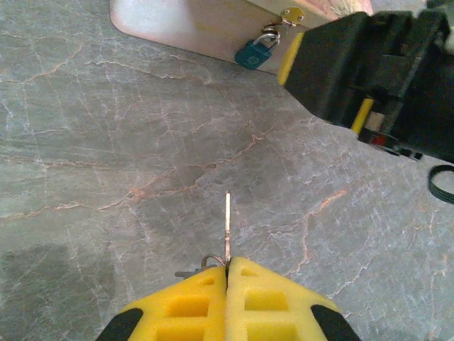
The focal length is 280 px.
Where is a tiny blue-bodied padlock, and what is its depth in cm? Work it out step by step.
Position in the image: (254, 53)
Edges: (241, 65), (277, 32)
Size in pixels = √((277 − 241)² + (65 − 32)²) = 49 px
True size ≈ 4.5 cm
Distance = focal length × true size / size in pixels = 280 × 4.5 / 49 = 25.7 cm
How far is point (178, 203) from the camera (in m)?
0.207
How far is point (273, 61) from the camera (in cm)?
28.0
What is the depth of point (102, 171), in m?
0.184
